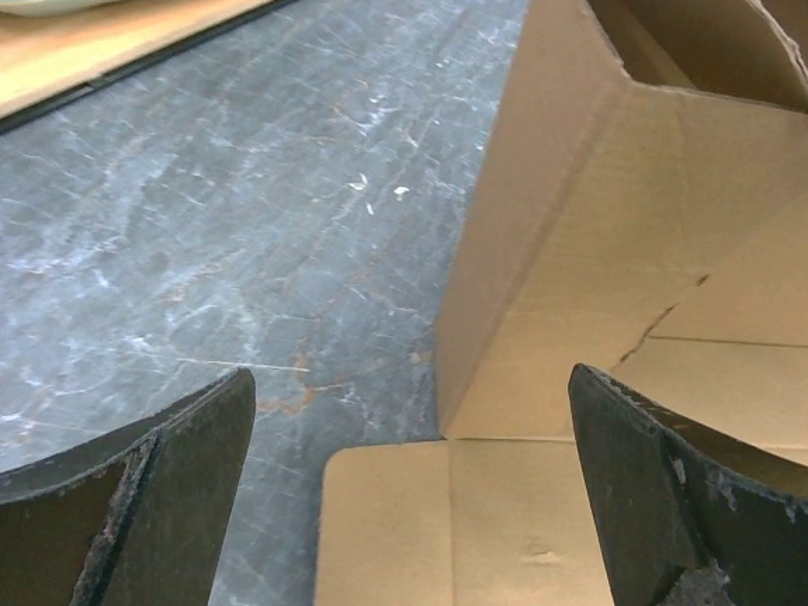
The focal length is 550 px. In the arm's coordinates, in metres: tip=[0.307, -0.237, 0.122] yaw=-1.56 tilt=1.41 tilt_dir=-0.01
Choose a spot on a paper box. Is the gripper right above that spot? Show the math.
Paper box: at (661, 232)
Going straight down, the gripper lands at: (387, 478)
Error right in the picture ≈ 0.061 m
Error up in the picture ≈ 0.029 m
Picture right, in the arm's axes = (cos(yaw), sin(yaw)) = (cos(-1.56), sin(-1.56)) = (0.011, -1.000)
Picture up, in the arm's axes = (-sin(yaw), cos(yaw)) = (1.000, 0.011)
Move = error right · picture right + error up · picture up = 0.061 · (0.011, -1.000) + 0.029 · (1.000, 0.011) = (0.030, -0.061) m
Target = tip + move = (0.307, -0.237) + (0.030, -0.061) = (0.337, -0.298) m
Distance to move = √(0.030² + (-0.061)²) = 0.068 m
Lined up (within 0.02 m)? 0.068 ≥ 0.02, so no
